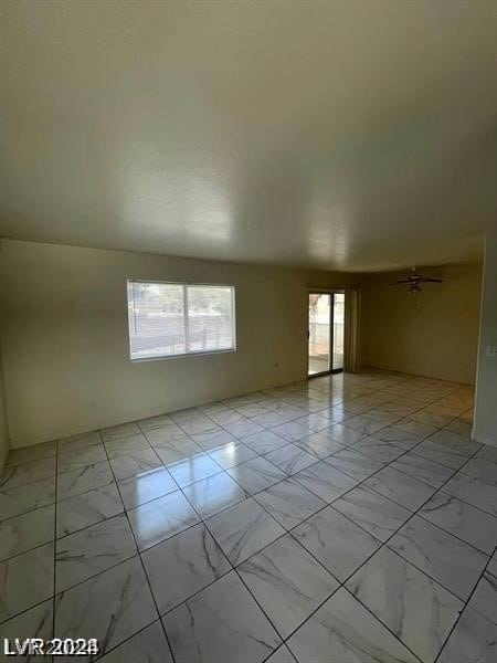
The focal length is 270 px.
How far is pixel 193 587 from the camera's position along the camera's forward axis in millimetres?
1520

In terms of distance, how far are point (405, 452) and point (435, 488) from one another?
590mm

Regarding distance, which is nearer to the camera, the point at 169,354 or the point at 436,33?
the point at 436,33

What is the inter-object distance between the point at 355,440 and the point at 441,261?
150 inches

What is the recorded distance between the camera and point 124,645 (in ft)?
4.15

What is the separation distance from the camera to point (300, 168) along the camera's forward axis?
1.56 m

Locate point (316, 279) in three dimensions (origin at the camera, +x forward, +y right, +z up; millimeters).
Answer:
(5891, 1472, 1137)

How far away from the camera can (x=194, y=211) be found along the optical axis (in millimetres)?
2184

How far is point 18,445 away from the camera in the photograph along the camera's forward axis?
3096 mm

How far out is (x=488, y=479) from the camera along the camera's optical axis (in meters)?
2.46

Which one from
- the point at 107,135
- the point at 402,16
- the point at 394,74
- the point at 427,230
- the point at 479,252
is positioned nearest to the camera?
the point at 402,16

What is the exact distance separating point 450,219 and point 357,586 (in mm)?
2956

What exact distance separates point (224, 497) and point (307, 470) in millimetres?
843

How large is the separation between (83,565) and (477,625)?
85.1 inches

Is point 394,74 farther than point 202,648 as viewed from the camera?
No

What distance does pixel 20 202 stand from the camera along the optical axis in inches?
78.0

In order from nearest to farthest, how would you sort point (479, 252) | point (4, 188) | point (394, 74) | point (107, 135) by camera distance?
point (394, 74) < point (107, 135) < point (4, 188) < point (479, 252)

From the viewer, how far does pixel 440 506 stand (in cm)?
211

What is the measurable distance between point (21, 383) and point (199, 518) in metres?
2.59

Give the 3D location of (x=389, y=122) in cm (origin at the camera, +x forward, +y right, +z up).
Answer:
(118, 61, 91)

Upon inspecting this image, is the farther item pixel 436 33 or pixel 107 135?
pixel 107 135

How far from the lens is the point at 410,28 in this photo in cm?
78

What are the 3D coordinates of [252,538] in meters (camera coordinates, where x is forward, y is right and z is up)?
(1.83, 0.03, -1.40)
